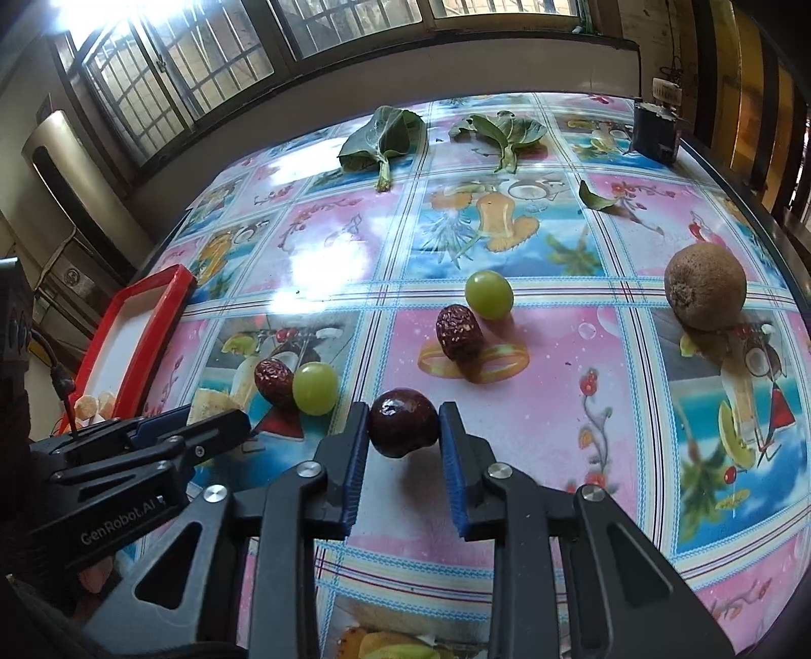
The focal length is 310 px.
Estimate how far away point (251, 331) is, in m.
0.204
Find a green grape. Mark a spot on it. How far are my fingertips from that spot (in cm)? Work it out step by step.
Where the fingertips would meet: pixel (404, 420), depth ≈ 12.9 cm
Green grape: pixel (488, 294), depth ≈ 14.4 cm
Forward = object depth - fingertip depth = 14.4 - 12.9 = 1.5 cm
Right of the fingertips ≈ 4.0 cm
Down from the fingertips ≈ -5.5 cm
Total distance = √(forward² + right² + down²) = √(1.5² + 4.0² + (-5.5)²) = 7.0 cm
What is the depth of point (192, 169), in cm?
116.0
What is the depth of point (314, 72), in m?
0.835
